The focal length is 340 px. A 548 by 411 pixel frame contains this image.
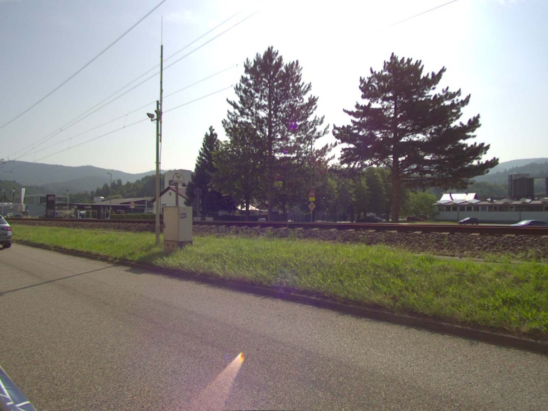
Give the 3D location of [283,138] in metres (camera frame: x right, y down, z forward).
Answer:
(0.91, -6.55, 34.56)

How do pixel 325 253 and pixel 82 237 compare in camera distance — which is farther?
pixel 82 237

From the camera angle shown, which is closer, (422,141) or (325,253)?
(325,253)

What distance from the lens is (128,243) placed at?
1180cm

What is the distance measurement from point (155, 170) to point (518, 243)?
9.91 m

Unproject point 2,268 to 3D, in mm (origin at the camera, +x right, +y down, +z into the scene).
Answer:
(-7547, 1692, 9313)

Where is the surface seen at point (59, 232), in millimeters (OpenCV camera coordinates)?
(-12708, 1567, 19957)

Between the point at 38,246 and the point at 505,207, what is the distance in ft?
294

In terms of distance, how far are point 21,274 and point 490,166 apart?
24887 millimetres

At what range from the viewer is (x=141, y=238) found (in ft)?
43.6

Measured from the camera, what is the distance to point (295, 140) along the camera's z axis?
31.0 metres

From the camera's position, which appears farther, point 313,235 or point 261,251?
point 313,235

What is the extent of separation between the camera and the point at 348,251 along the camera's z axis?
698 cm

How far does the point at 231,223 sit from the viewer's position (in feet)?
52.7

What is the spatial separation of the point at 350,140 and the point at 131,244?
1492 cm

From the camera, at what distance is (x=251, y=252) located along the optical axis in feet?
25.7

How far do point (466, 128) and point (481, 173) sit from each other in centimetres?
335

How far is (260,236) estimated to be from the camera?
1113 cm

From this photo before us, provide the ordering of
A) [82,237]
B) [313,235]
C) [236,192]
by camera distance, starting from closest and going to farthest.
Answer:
[313,235], [82,237], [236,192]

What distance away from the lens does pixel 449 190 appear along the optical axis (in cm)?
2694

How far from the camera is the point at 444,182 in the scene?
75.6 ft

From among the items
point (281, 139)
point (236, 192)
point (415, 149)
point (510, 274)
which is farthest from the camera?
point (236, 192)

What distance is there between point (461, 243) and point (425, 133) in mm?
16166
